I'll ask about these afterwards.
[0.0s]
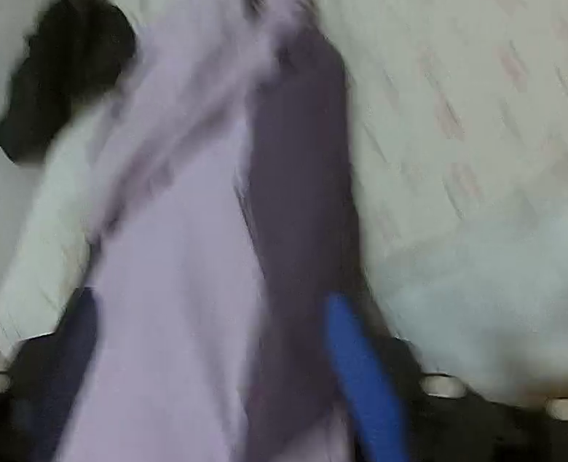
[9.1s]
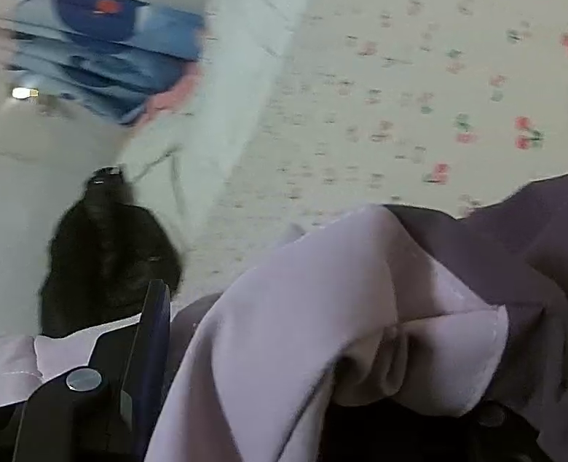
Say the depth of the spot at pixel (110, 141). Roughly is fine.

about 1.33m

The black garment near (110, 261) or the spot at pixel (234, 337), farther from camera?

the black garment near (110, 261)

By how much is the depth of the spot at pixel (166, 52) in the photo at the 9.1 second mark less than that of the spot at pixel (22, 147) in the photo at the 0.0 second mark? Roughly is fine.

0.22m

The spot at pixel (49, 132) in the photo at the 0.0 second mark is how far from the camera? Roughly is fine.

about 1.11m

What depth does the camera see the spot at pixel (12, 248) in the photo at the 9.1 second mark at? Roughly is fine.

about 1.21m

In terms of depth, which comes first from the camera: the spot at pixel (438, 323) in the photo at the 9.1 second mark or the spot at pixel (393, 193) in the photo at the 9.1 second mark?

the spot at pixel (438, 323) in the photo at the 9.1 second mark

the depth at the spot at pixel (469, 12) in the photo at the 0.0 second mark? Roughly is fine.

about 0.29m

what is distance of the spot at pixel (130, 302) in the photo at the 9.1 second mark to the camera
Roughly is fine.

about 0.93m

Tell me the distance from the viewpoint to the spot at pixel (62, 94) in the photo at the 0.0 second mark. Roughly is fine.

about 1.05m

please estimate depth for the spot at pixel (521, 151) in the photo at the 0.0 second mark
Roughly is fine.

about 0.25m

